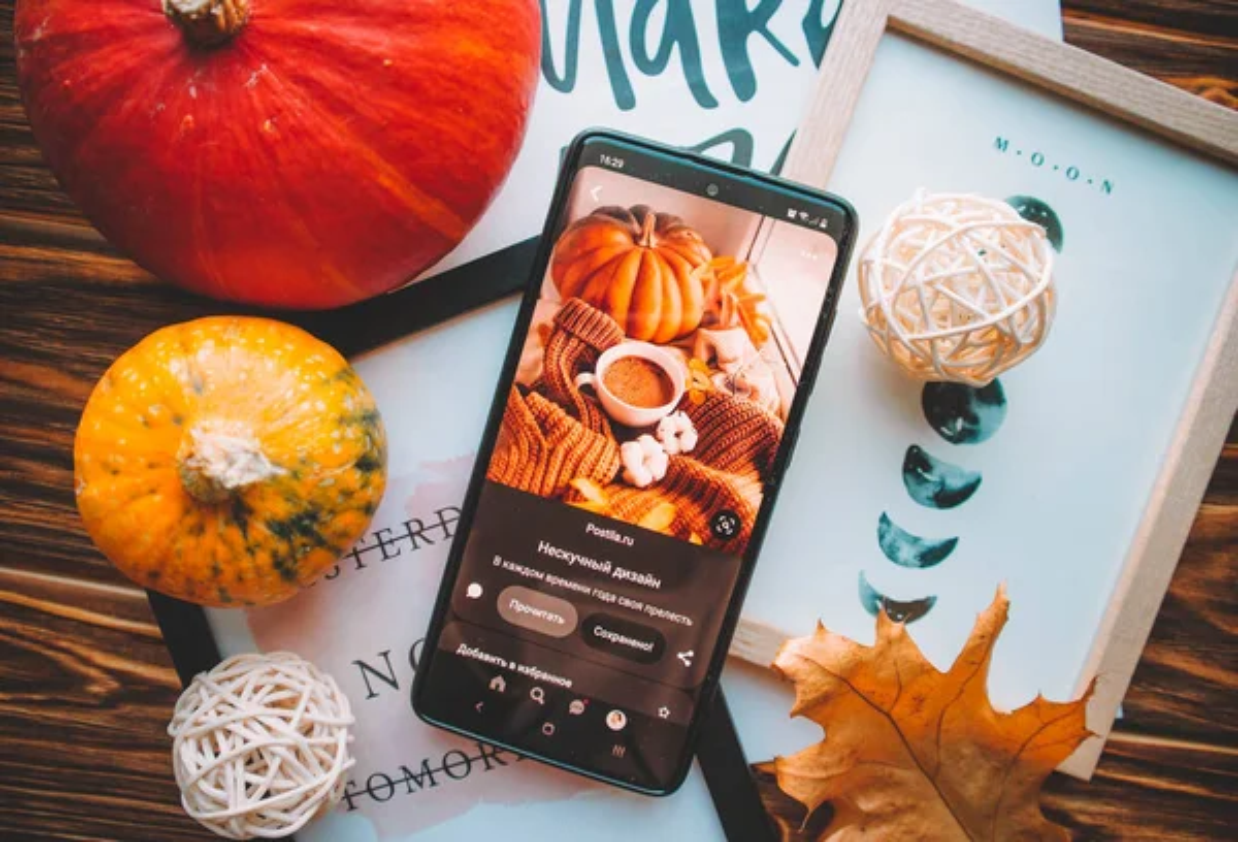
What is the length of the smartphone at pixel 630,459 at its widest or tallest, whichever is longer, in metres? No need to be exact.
around 0.17 metres

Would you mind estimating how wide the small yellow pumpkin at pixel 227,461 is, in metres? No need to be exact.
About 0.07 metres across.

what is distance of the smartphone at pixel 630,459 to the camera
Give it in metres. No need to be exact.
It's 0.39 metres away.

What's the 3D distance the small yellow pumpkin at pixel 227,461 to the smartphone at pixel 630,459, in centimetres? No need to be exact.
Close to 11 centimetres.

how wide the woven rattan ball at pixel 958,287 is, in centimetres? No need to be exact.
roughly 5 centimetres

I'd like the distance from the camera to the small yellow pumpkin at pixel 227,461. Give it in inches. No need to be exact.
It's 13 inches away.

